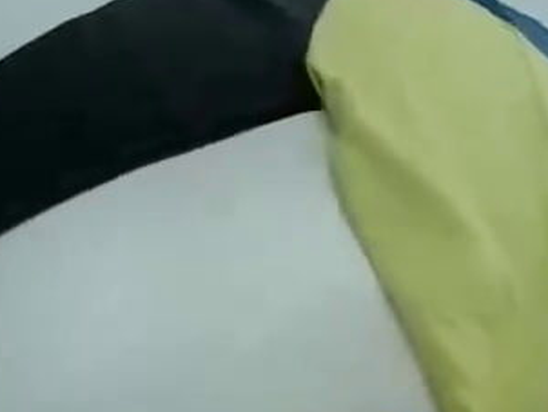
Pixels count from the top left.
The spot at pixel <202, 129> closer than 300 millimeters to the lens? yep
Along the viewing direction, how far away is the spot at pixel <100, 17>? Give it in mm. 201
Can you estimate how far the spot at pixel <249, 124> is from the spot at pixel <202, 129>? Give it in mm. 23
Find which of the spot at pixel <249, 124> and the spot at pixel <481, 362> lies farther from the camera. spot at pixel <249, 124>
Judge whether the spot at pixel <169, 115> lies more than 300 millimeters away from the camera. nope
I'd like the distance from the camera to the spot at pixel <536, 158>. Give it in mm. 224
